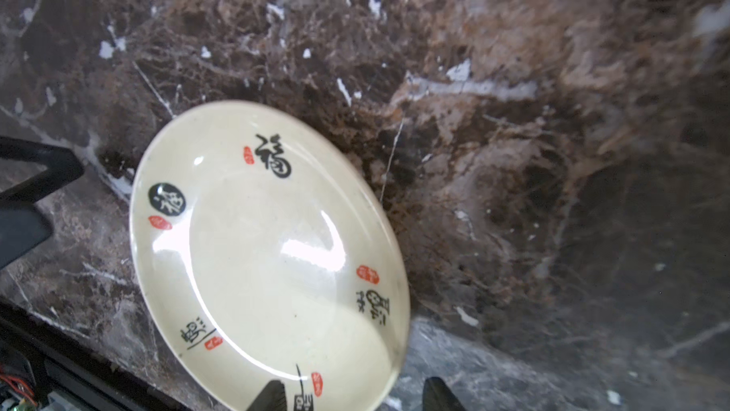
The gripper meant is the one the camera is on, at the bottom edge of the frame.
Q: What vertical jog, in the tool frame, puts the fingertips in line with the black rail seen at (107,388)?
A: Go 13.2 centimeters down.
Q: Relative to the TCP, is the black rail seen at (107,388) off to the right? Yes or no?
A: No
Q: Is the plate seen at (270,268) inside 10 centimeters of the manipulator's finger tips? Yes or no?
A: Yes
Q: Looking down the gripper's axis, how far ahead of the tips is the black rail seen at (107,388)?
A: 9.9 centimeters more.
